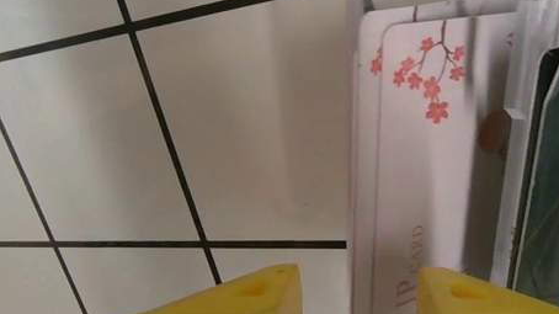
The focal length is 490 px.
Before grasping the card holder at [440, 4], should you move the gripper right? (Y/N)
Y.
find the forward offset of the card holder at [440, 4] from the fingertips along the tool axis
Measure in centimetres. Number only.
3.0
